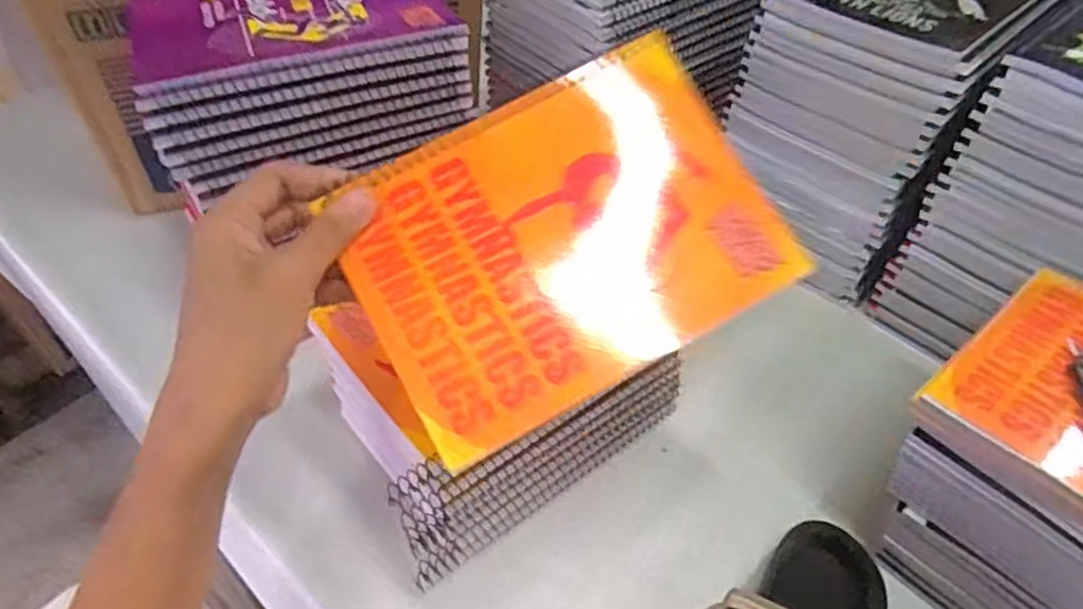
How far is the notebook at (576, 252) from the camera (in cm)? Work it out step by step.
Opposite edges: (378, 343), (728, 145)
Physical size ~ 19.6 cm
Apparent size = sqrt((728 - 378)**2 + (343 - 145)**2) = 402 px
Focal length ~ 740 px
Distance = focal length * physical size / apparent size = 740 * 19.6 / 402 = 36.1 cm
